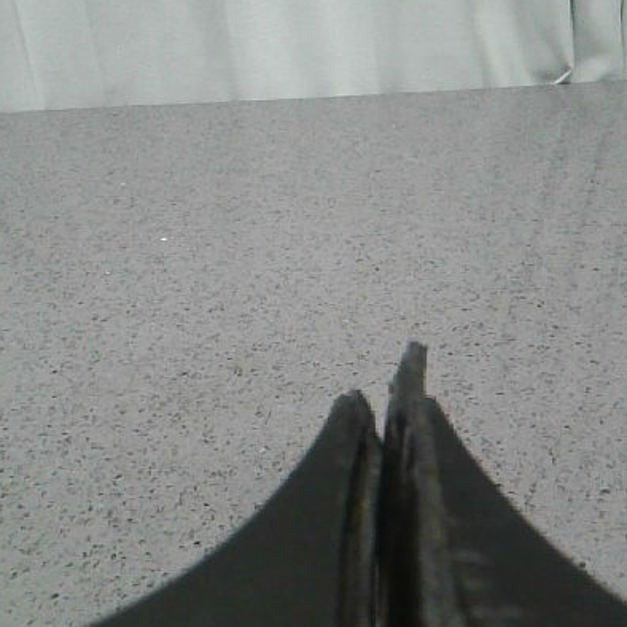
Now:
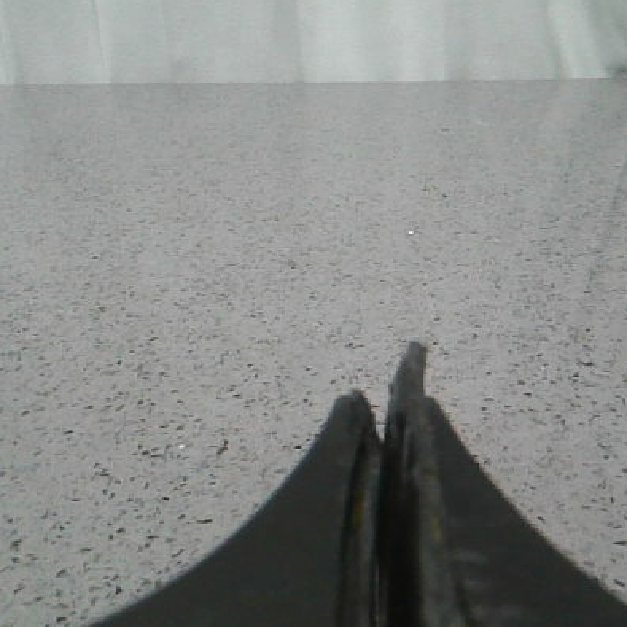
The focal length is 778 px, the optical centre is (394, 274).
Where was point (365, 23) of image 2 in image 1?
[297, 41]
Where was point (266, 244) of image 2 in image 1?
[215, 340]
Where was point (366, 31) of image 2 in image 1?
[299, 48]
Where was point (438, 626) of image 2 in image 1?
on the gripper
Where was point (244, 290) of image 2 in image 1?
[198, 404]
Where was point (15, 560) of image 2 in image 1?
out of view
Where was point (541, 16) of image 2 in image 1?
[469, 29]
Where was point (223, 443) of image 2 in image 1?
hidden
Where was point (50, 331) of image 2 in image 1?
[26, 469]
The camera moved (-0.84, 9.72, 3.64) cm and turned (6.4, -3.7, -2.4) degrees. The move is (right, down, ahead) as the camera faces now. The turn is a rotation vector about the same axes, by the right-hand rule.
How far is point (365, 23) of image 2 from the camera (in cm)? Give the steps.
In image 1: (297, 41)
Lens distortion: small
Corrected for the turn = (297, 41) rotated by (-6.4, 3.7, 2.4) degrees = (357, 131)
Parallax in y = 131 - 23 = 108 px
Pixels from centre = 131 - 274 = -143 px
Depth = (focal length · move down - pixels from centre · move ahead) / parallax = (778 · 9.72 - (-143) · 3.64) / 108 = (7562.16 - (-520.52)) / 108 = 8082.68 / 108 = 74.8 cm
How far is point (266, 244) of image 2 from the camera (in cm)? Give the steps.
In image 1: (215, 340)
Lens distortion: small
Corrected for the turn = (215, 340) rotated by (-6.4, 3.7, 2.4) degrees = (260, 421)
Parallax in y = 421 - 244 = 177 px
Pixels from centre = 421 - 274 = 147 px
Depth = (focal length · move down - pixels from centre · move ahead) / parallax = (778 · 9.72 - 147 · 3.64) / 177 = (7562.16 - 535.08) / 177 = 7027.08 / 177 = 39.7 cm
